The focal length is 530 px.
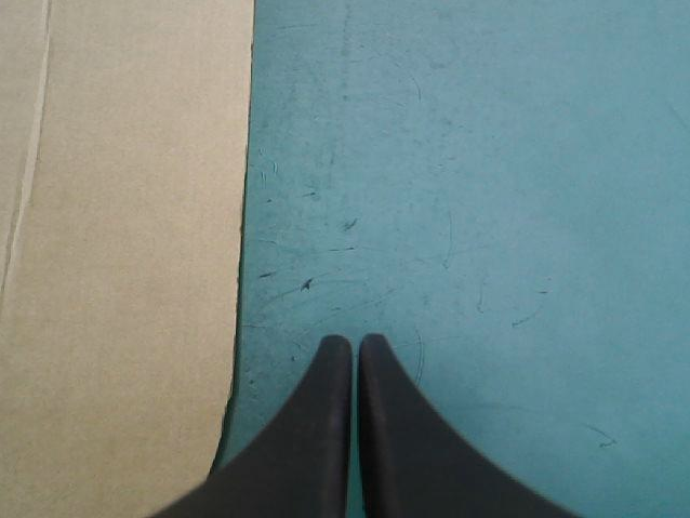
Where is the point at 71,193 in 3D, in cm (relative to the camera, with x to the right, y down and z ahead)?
(-12.3, -3.0, 24.0)

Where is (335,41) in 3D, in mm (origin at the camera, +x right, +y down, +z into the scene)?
(-4, -106, 256)

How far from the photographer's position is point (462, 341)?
229 mm

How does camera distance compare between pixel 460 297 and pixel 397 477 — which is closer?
pixel 397 477

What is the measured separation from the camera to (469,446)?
0.258ft

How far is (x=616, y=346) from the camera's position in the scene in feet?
0.746

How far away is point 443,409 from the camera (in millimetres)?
223

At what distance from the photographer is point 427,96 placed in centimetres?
25.0

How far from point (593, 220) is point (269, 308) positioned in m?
0.148

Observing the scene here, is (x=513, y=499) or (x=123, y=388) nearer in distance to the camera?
(x=513, y=499)

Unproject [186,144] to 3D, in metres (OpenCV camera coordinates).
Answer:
(-0.074, -0.053, 0.247)

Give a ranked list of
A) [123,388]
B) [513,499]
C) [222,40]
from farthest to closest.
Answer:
[222,40] → [123,388] → [513,499]

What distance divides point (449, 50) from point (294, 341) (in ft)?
0.511

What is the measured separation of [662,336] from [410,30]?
7.01 inches

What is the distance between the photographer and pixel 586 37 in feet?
0.834

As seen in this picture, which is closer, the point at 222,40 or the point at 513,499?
the point at 513,499

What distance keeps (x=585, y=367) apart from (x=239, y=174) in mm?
171

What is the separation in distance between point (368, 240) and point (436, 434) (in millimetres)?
161

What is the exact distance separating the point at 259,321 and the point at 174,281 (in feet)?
0.135

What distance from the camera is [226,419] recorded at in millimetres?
224

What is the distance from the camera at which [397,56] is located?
0.254 m

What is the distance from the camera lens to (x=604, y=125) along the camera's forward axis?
9.67 inches

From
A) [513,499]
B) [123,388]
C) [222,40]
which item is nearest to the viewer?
[513,499]
